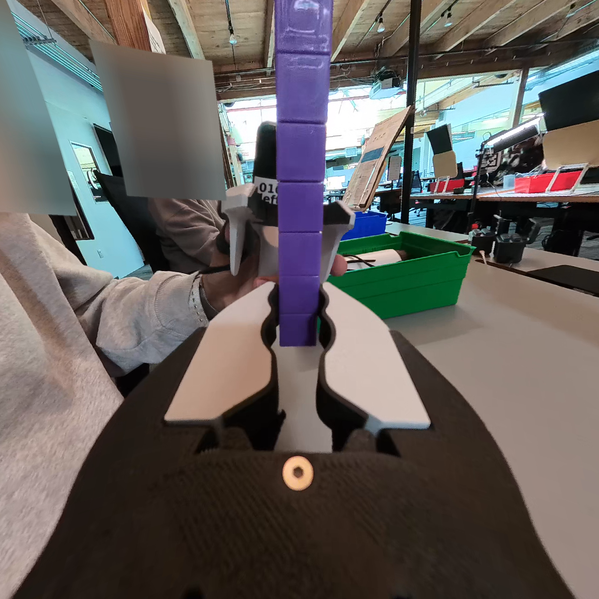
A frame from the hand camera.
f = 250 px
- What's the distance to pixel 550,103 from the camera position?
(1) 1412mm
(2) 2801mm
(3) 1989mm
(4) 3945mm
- (1)
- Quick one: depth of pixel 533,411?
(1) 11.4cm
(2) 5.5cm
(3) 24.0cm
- (3)
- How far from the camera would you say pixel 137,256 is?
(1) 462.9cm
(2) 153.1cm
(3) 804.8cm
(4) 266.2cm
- (1)
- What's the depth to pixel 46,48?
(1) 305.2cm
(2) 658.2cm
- (1)
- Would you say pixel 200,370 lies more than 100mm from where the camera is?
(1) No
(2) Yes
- (1)
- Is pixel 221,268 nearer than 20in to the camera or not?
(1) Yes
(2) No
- (1)
